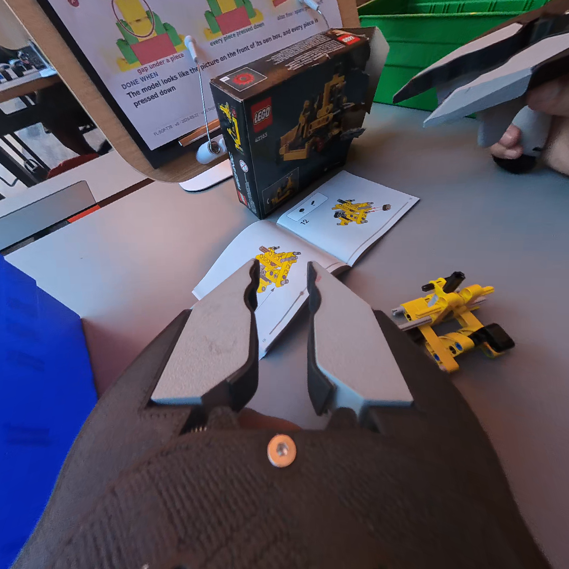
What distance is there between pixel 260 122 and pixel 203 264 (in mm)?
140

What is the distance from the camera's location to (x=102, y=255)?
0.28 metres

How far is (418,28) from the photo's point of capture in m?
0.30

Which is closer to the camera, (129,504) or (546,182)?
(129,504)

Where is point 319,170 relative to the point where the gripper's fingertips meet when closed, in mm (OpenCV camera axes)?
(44, -124, 140)

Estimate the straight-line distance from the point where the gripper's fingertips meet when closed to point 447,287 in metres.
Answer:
0.11

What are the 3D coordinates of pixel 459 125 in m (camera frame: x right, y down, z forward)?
(0.240, -0.218, 0.328)

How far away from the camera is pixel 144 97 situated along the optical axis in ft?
0.70

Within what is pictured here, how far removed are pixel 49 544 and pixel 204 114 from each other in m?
0.28

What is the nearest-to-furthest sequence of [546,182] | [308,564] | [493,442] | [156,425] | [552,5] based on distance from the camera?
1. [308,564]
2. [156,425]
3. [493,442]
4. [552,5]
5. [546,182]

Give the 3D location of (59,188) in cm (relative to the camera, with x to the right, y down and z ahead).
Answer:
(-36.9, -15.8, 39.2)

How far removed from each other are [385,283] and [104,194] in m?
0.41

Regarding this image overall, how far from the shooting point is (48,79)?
3.303 ft

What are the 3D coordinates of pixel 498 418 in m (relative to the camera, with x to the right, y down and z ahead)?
(0.129, 0.080, 0.143)

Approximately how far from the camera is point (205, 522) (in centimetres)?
4.1

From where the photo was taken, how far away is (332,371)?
0.231 ft

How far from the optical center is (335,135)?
267mm

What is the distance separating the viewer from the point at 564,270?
0.19 metres

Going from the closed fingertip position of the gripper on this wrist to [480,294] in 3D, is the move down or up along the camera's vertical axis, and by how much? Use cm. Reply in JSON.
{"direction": "down", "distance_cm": 2.1}

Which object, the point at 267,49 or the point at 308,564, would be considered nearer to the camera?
the point at 308,564

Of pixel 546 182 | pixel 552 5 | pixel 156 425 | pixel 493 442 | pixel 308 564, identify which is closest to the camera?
pixel 308 564

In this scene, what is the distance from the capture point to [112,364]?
200 mm

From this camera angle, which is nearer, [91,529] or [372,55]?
[91,529]

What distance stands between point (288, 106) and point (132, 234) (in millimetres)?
231

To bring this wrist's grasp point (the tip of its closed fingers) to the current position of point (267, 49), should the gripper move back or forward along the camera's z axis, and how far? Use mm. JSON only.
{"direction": "forward", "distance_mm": 103}

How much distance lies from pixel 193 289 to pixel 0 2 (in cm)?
158.6

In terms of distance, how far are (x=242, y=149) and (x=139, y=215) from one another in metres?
0.20
